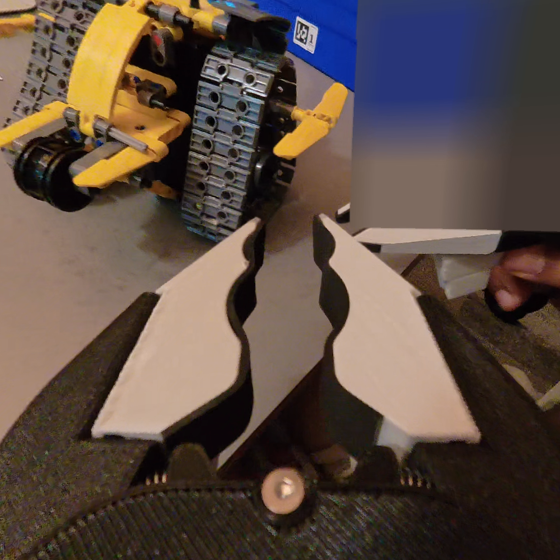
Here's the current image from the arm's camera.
What is the distance between the camera and pixel <299, 159>?
A) 328 millimetres
B) 231 millimetres
A) 328 millimetres
What is the distance between the camera and pixel <178, 394>?
A) 72 millimetres
B) 111 millimetres
C) 46 millimetres
D) 172 millimetres
A) 72 millimetres
What is the distance between the camera and pixel <90, 359>?
A) 166 millimetres
B) 79 millimetres
C) 349 millimetres
B) 79 millimetres
What is the distance between the camera and pixel <257, 390>?
A) 100 millimetres
B) 189 millimetres
B) 189 millimetres
